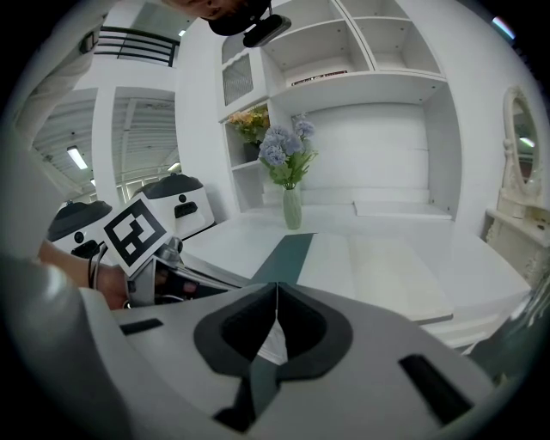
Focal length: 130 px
Q1. Work out how far the spot at pixel (x=213, y=253) is from the spot at pixel (x=326, y=214). (in metres) Digits only.
A1. 0.443

Q2. What depth does the camera see the spot at pixel (x=166, y=137) at, in metres? Digits only.
A2. 2.458

Q3. Roughly how far is the spot at pixel (x=377, y=154) from the spot at pixel (x=287, y=138) in the actual scene, in metres? Digits only.
A3. 0.538

